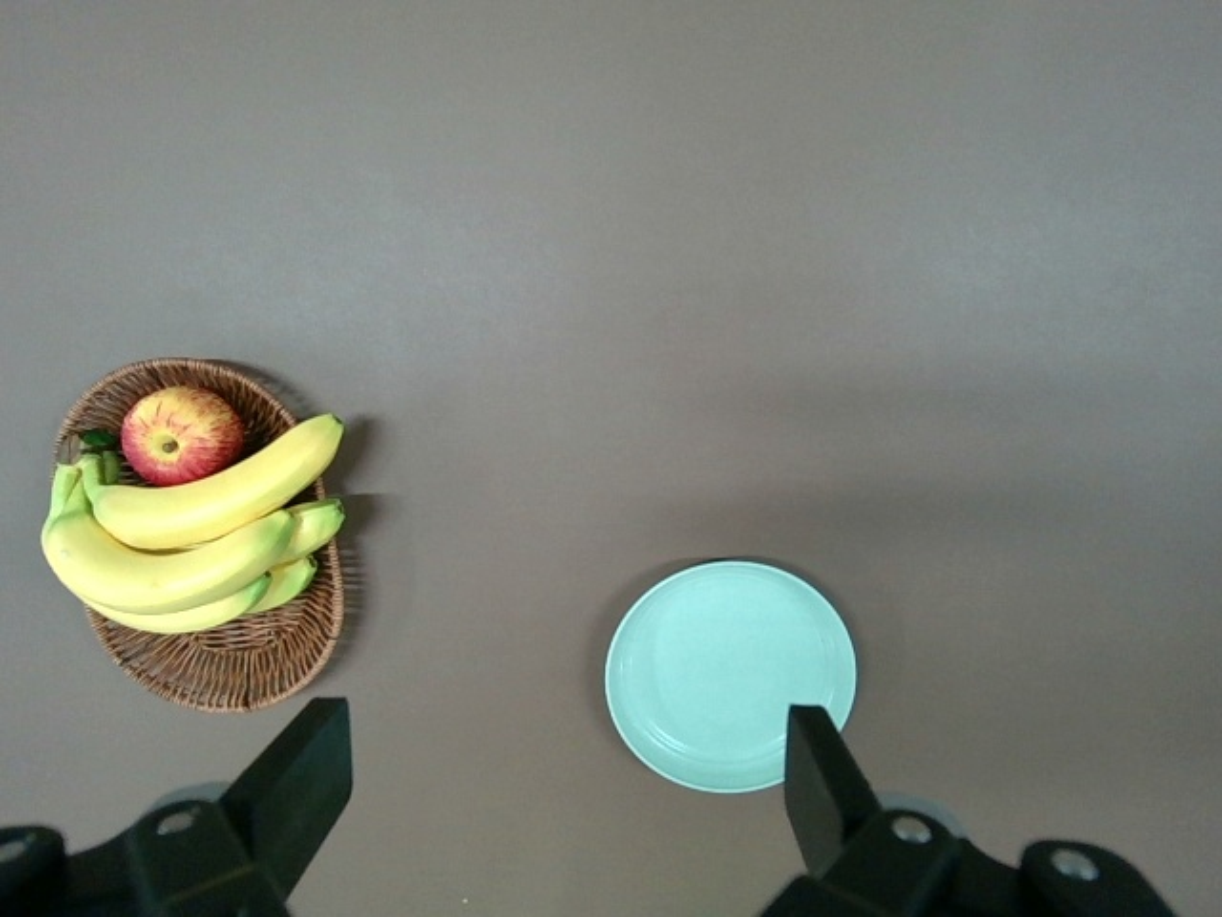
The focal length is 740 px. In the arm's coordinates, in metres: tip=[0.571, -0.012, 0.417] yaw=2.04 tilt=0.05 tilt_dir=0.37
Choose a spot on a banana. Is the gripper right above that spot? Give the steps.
Banana: pixel (201, 511)
Where the gripper would land: (606, 473)
Offset right in the image ≈ -0.274 m
Offset up in the image ≈ -0.008 m
Image right, in the arm's axes = (cos(yaw), sin(yaw)) = (cos(2.04), sin(2.04)) = (-0.452, 0.892)
Image up, in the arm's axes = (-sin(yaw), cos(yaw)) = (-0.892, -0.452)
Move = offset right × image right + offset up × image up = -0.274 × (-0.452, 0.892) + (-0.008) × (-0.892, -0.452) = (0.131, -0.241) m
Target = tip + move = (0.571, -0.012) + (0.131, -0.241) = (0.702, -0.253) m
Length of the move = √(0.131² + (-0.241)²) = 0.274 m
Lined up (within 0.02 m)? 0.274 ≥ 0.02, so no
